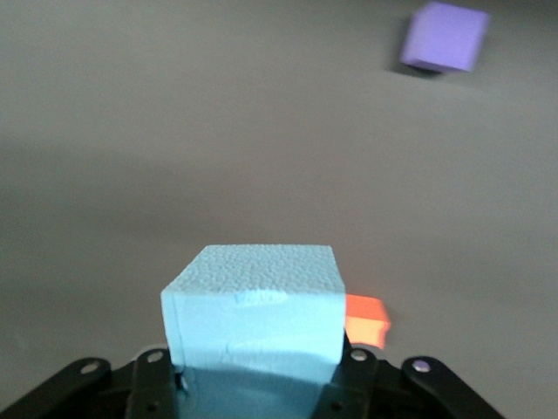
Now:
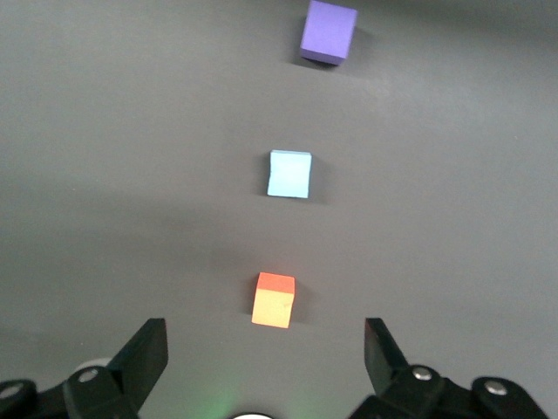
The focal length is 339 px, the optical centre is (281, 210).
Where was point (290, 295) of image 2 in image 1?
[381, 322]
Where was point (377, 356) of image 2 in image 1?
on the gripper
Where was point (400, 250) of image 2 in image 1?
[495, 272]
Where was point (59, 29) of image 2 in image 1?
[127, 36]
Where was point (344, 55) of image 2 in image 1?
[465, 66]
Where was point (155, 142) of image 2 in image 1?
[234, 161]
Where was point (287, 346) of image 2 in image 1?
hidden
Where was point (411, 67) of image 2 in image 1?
[530, 74]
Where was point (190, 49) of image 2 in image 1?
[276, 56]
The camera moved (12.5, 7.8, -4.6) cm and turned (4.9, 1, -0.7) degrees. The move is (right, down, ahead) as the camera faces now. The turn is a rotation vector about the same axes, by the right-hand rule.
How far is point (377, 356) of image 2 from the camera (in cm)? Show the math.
Match in image 1: it moves with the camera, so can't triangulate
Depth ≈ 12.5 cm
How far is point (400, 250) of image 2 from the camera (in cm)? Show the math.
Match in image 1: (495, 272)
Lens distortion: small
Corrected for the turn = (495, 272) rotated by (-4.9, -1, 0.7) degrees = (490, 304)
Disparity in x = 490 - 400 = 90 px
Pixels from centre = 490 - 281 = 209 px
Depth = (focal length * move right - pixels from centre * move ahead) / disparity = (339 * 12.5 - 209 * (-4.6)) / 90 = (4237.5 - (-961.4)) / 90 = 5198.9 / 90 = 57.8 cm
